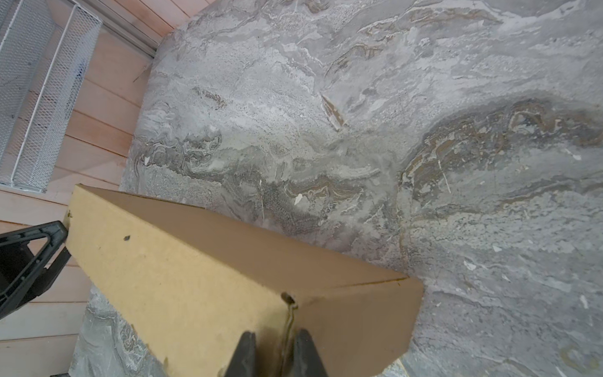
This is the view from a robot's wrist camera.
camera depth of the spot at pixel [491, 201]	0.211 m
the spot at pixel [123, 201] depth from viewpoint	0.222 m
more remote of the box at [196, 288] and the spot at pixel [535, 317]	the spot at pixel [535, 317]
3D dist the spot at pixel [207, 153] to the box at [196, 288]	0.332 m
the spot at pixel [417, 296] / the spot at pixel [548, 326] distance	0.069 m
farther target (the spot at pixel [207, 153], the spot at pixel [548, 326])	the spot at pixel [207, 153]
